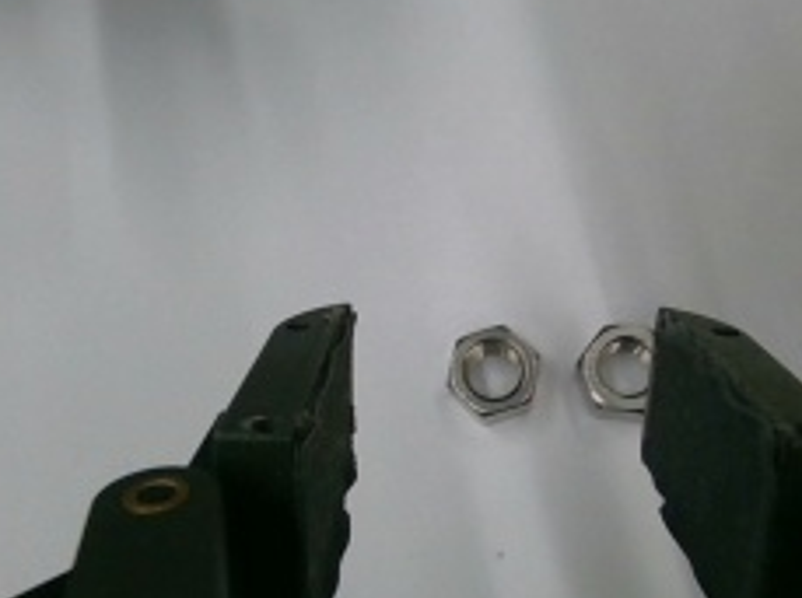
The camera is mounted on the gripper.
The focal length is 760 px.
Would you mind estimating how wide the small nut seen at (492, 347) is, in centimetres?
2.3 cm
